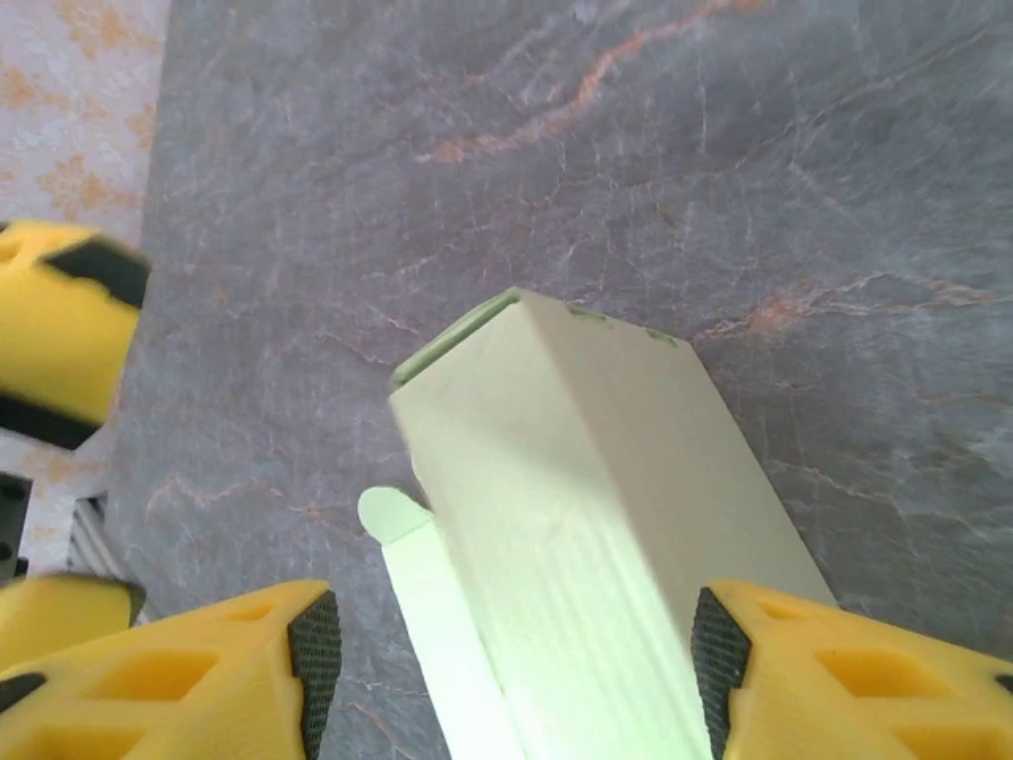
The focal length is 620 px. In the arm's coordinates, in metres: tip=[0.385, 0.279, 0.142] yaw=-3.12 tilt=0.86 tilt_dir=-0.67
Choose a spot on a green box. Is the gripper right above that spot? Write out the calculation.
Green box: at (586, 507)
Where the gripper would land: (591, 580)
Error right in the picture ≈ -0.001 m
Error up in the picture ≈ 0.013 m
Picture right, in the arm's axes = (cos(yaw), sin(yaw)) = (cos(-3.12), sin(-3.12)) = (-1.000, -0.022)
Picture up, in the arm's axes = (-sin(yaw), cos(yaw)) = (0.022, -1.000)
Move = error right × picture right + error up × picture up = -0.001 × (-1.000, -0.022) + 0.013 × (0.022, -1.000) = (0.001, -0.013) m
Target = tip + move = (0.385, 0.279) + (0.001, -0.013) = (0.386, 0.266) m
Distance to move = √(0.001² + (-0.013)²) = 0.013 m
Lined up (within 0.02 m)? 0.013 < 0.02, so yes
